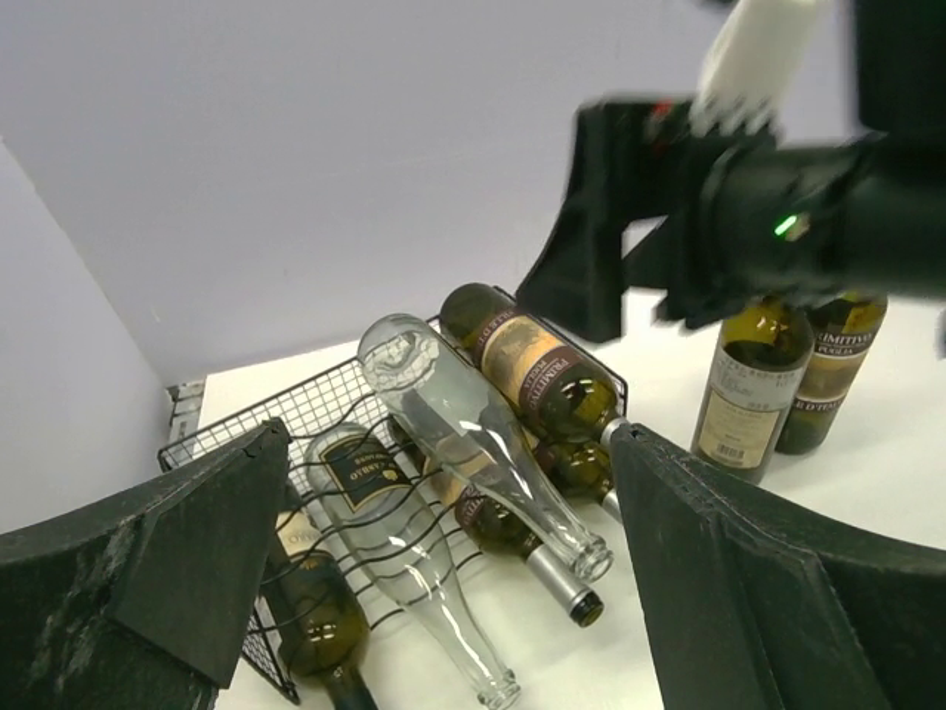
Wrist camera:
**Question:** If the image gets a direction arrow showing which way the wine bottle seen at (317, 613) must move to reach the gripper, does it point right or left?
A: right
B: left
**Answer:** A: right

**Question:** If you convert top-origin pixel y to y-up coordinates using y' = height - y, which has the larger y', the brown label seen at (359, 462) or the wine bottle seen at (317, 613)?
A: the brown label
B: the wine bottle
**Answer:** A: the brown label

